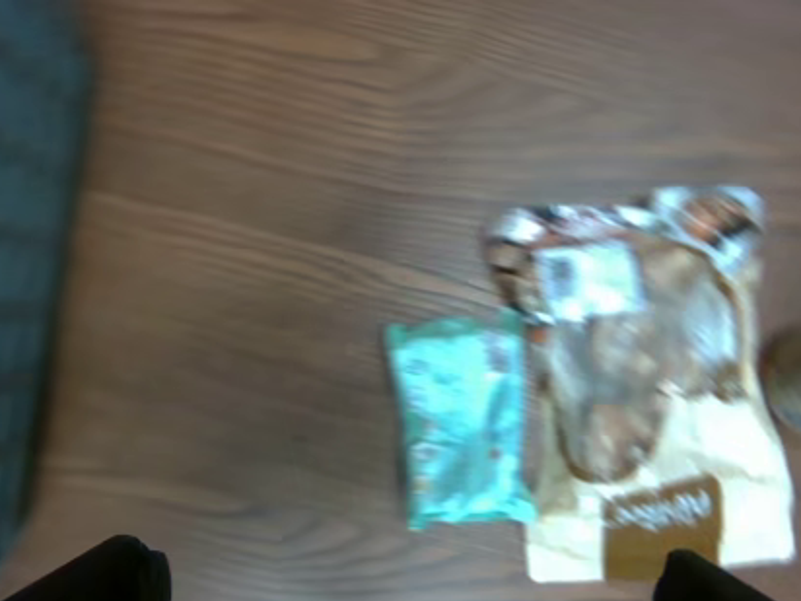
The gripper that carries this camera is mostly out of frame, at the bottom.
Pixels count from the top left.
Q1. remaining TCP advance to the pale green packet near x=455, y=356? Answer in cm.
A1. Estimated 25.0 centimetres.

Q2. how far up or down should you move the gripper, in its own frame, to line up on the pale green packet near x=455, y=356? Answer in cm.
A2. It's 8.8 centimetres down in the gripper's frame.

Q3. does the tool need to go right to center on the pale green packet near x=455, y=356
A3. Yes

